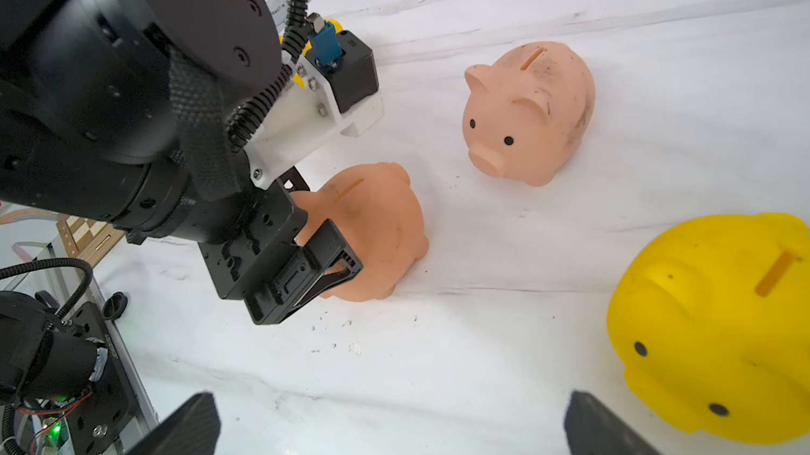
In the left-right direction, the peach-pink piggy bank near <369, 202> is displaced from the claw by 1.6 centimetres to the left.
The axial distance from the jaws to the peach-pink piggy bank near <369, 202> is 18.8 centimetres.
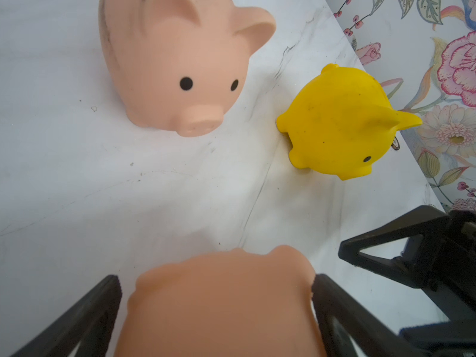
In the left-right direction, the pink piggy bank near <178, 47> is displaced from the claw by 2.0 centimetres to the left.
The axial distance from the jaws to the pink piggy bank near <178, 47> is 6.1 centimetres.
